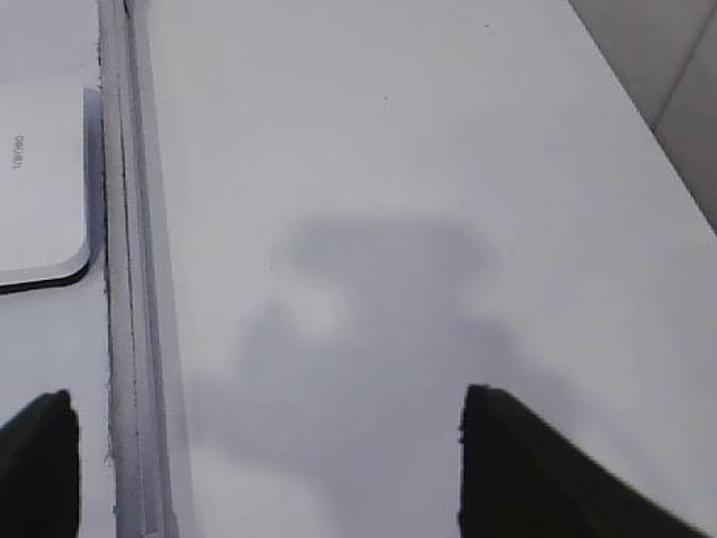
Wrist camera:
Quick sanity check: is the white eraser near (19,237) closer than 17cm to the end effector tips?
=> no
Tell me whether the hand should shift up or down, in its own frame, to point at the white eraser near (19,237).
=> down
